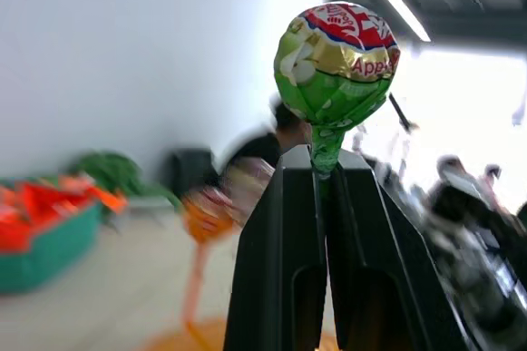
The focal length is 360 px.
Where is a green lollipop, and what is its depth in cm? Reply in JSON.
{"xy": [336, 64], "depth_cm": 7.0}
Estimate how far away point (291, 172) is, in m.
0.07
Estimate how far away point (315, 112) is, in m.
0.07
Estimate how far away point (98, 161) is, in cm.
89.1
